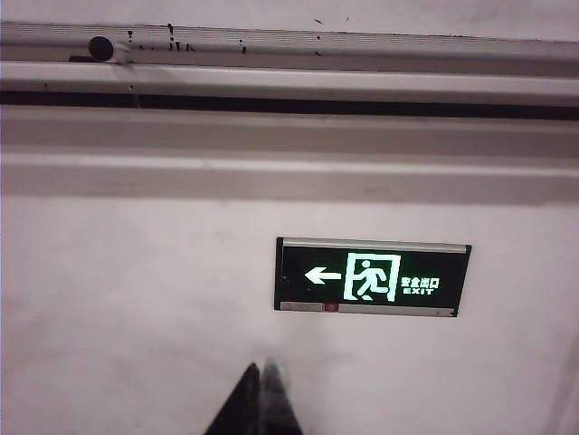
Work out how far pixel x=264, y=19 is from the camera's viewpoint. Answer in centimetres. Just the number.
37.0
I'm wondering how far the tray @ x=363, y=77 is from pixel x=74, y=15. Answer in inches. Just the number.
10.4
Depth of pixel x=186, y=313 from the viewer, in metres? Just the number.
0.456
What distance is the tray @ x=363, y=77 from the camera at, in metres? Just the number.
0.332
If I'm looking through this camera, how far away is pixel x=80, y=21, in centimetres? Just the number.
37.1
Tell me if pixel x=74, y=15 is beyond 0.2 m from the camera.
yep
